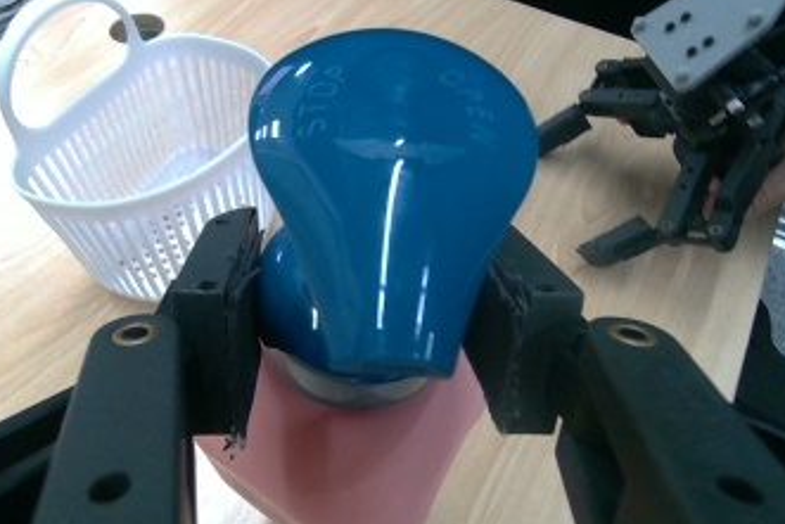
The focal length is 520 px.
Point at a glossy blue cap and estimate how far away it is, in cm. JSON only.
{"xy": [394, 141], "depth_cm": 7.3}
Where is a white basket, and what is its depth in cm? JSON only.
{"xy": [136, 167], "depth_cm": 31.5}
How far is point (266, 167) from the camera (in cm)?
8.1
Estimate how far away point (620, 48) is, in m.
0.455
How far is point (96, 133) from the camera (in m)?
0.278
